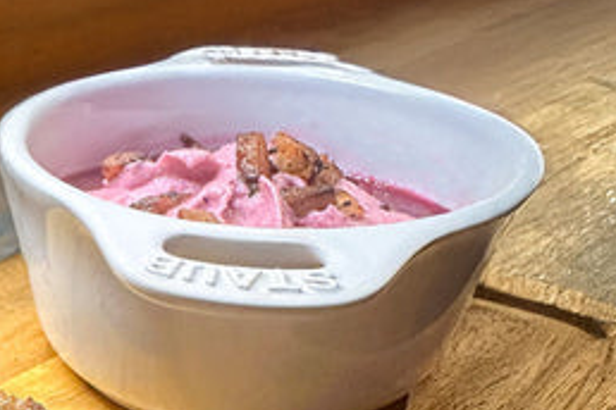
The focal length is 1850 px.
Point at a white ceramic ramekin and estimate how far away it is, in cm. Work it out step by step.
Pixel: (254, 282)
Edge pixels: (25, 249), (531, 191)
Size in the image = √((531 - 25)² + (249 - 191)²) = 509 px
Real size ≈ 10.0 cm
Depth = focal length · real size / size in the image = 1850 · 10.0 / 509 = 36.3 cm
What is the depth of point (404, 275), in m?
0.345
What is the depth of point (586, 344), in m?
0.405
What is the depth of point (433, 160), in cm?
40.4
